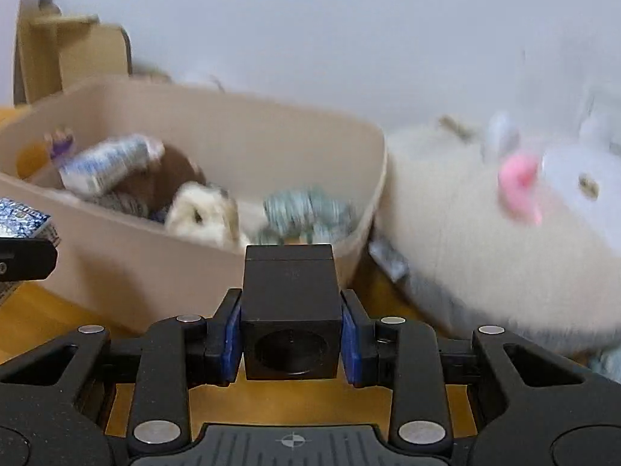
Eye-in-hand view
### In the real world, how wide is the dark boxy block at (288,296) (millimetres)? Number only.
27

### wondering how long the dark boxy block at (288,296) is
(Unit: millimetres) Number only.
42

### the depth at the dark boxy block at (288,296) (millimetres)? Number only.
125

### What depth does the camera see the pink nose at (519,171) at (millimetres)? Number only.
248

